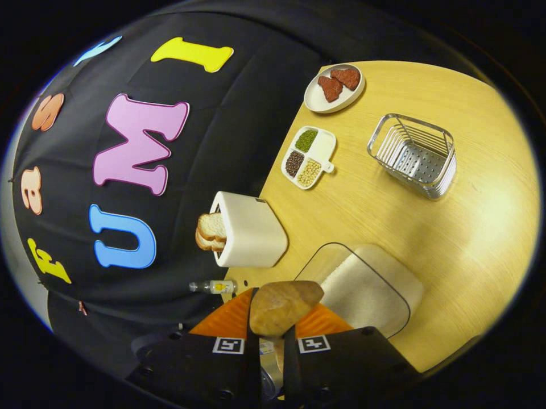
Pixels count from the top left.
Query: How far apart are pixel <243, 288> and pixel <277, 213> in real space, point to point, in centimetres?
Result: 34.7cm.
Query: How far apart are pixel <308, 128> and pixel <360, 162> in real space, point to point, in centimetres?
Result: 20.6cm.
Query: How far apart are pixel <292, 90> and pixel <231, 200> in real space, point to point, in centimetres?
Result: 57.2cm.
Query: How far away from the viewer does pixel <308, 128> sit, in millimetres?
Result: 443mm.
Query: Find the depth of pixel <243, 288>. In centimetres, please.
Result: 58.8cm.
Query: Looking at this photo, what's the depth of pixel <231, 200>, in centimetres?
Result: 46.5cm.
